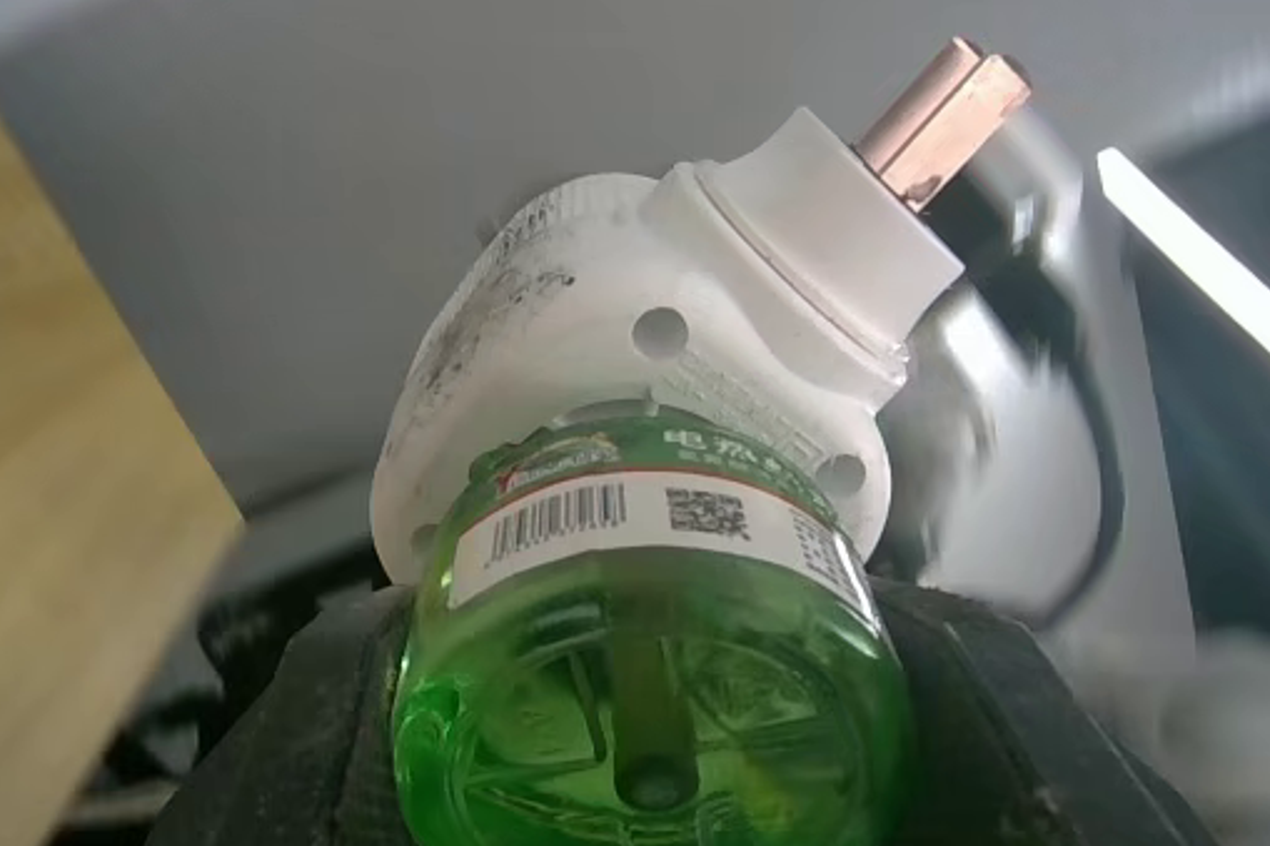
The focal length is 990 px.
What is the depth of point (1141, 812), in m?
0.063
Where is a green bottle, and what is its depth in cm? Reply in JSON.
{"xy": [649, 712], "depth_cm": 7.7}
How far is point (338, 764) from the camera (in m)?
0.068
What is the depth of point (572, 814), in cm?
8.4
